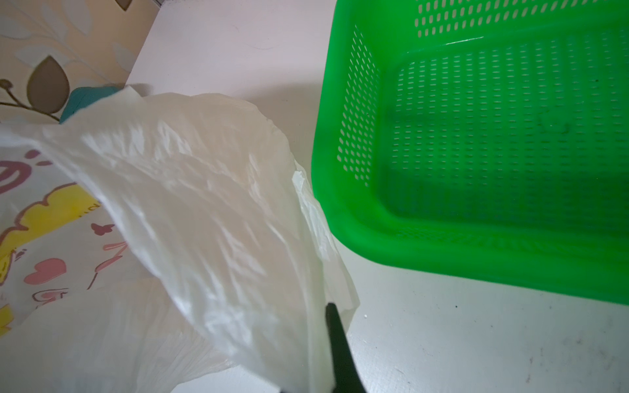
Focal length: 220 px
Q: Estimate the distance between the camera and pixel (357, 138). Measure in meters. Leave out the unit.
A: 0.214
Q: How far off is pixel (415, 288) from whoever took this picture? Measure in meters. Leave out the unit.
A: 0.213
Q: Estimate the distance between the camera and pixel (500, 164). Measure in meters. Leave out the unit.
A: 0.210
Q: Measured from the camera, is pixel (294, 42) farther than pixel (80, 77)?
A: no
Q: Which sits closer to the camera, pixel (319, 362) or pixel (428, 311), in this frame?
A: pixel (319, 362)
